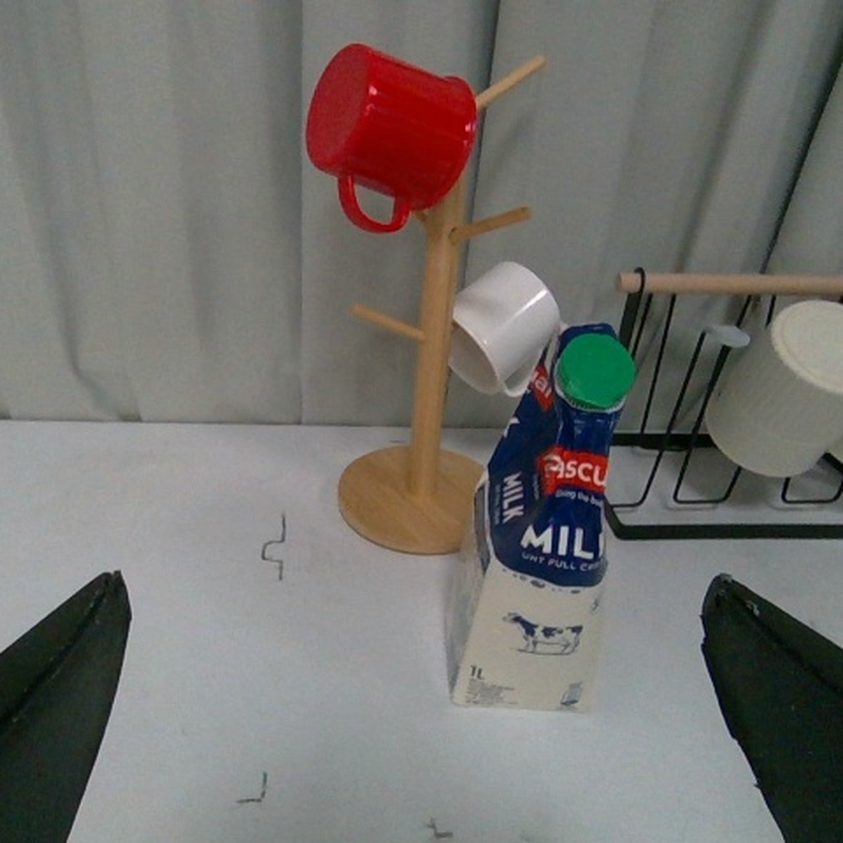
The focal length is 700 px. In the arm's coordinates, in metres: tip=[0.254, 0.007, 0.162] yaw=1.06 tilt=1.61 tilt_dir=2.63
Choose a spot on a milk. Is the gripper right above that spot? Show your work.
Milk: at (536, 527)
Spot straight below the gripper: below the image
Offset right in the image ≈ 0.081 m
Offset up in the image ≈ 0.170 m
Image right, in the arm's axes = (cos(yaw), sin(yaw)) = (cos(1.06), sin(1.06)) = (0.489, 0.872)
Image up, in the arm's axes = (-sin(yaw), cos(yaw)) = (-0.872, 0.489)
Move = offset right · image right + offset up · image up = 0.081 · (0.489, 0.872) + 0.170 · (-0.872, 0.489) = (-0.109, 0.154) m
Goal = tip + move = (0.254, 0.007) + (-0.109, 0.154) = (0.145, 0.161) m
Distance to move = √((-0.109)² + 0.154²) = 0.189 m
Lined up (within 0.02 m)? 0.189 ≥ 0.02, so no
